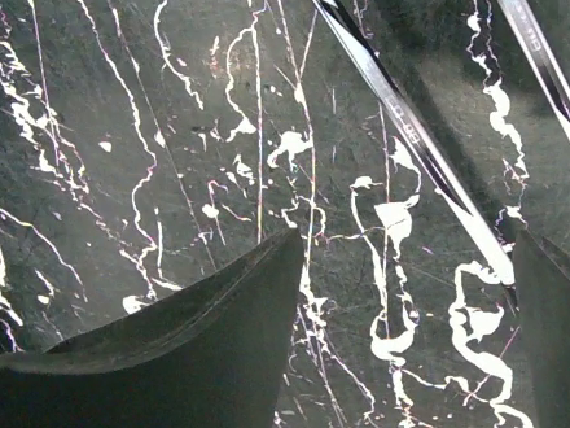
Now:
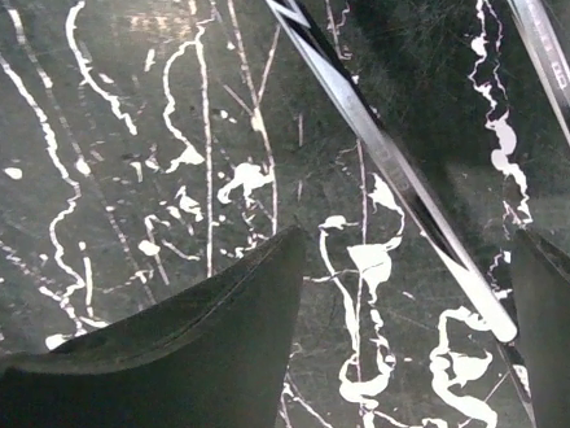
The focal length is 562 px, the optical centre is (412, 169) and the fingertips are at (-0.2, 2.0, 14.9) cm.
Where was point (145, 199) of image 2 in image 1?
[209, 166]
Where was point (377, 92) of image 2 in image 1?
[394, 65]
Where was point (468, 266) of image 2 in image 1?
[477, 220]
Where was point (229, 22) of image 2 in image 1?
[277, 12]
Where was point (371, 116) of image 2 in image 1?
[390, 86]
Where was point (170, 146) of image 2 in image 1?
[229, 118]
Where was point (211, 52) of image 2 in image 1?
[263, 37]
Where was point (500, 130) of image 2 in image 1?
[496, 94]
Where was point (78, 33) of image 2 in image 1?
[161, 25]
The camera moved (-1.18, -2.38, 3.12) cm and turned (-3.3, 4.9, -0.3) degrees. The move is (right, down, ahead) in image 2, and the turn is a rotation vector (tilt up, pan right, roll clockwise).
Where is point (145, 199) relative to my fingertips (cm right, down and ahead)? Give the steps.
Match in image 1: (209, 166)
Lens distortion: small
With the camera's turn undone = (209, 166) rotated by (3.3, -4.9, 0.3) degrees = (152, 132)
Parallax in y = 132 − 199 = -67 px
Pixels from centre = 132 − 169 = -37 px
Depth = (focal length × move down − pixels from centre × move ahead) ÷ parallax = (562 × (-2.38) − (-37) × 3.12) ÷ (-67) = (-1337.56 − (-115.44)) ÷ (-67) = -1222.12 ÷ (-67) = 18.2 cm
Right of the camera = (x − centre x) × depth ÷ focal length = (145 − 412) × 18.2 ÷ 562 = -8.6 cm
Down from the camera = (y − centre y) × depth ÷ focal length = (199 − 169) × 18.2 ÷ 562 = 1.0 cm
Offset = (right, down, depth) − fingertips = (-8.6, 1.0, 18.2) − (-0.2, 2.0, 14.9) = (-8.4, -1.0, 3.3) cm
Would closing now pinch that exact spot? no
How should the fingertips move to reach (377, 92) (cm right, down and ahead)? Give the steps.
Match in image 1: (394, 65)
Lens distortion: small
With the camera's turn undone = (394, 65) rotated by (3.3, -4.9, 0.3) degrees = (346, 30)
Parallax in y = 30 − 92 = -62 px
Pixels from centre = 30 − 169 = -139 px
Depth = (focal length × move down − pixels from centre × move ahead) ÷ parallax = (562 × (-2.38) − (-139) × 3.12) ÷ (-62) = (-1337.56 − (-433.68)) ÷ (-62) = -903.88 ÷ (-62) = 14.6 cm
Right of the camera = (x − centre x) × depth ÷ focal length = (377 − 412) × 14.6 ÷ 562 = -0.9 cm
Down from the camera = (y − centre y) × depth ÷ focal length = (92 − 169) × 14.6 ÷ 562 = -2.0 cm
Offset = (right, down, depth) − fingertips = (-0.9, -2.0, 14.6) − (-0.2, 2.0, 14.9) = (-0.7, -4.0, -0.3) cm
Would closing now pinch that exact spot? no
